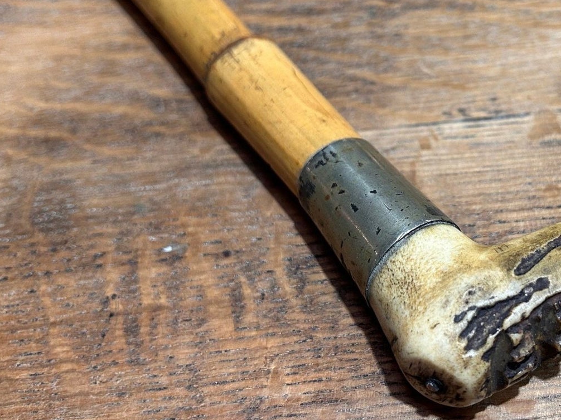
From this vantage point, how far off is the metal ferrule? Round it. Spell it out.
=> twenty-three centimetres
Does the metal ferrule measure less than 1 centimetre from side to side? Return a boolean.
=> false
